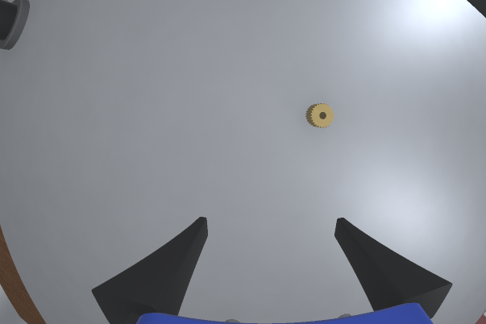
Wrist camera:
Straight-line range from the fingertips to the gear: 0.10 m.
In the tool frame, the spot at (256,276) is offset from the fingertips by 0.01 m left, 0.10 m down and 0.06 m forward.
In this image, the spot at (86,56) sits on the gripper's left.
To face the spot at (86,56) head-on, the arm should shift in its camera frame up.
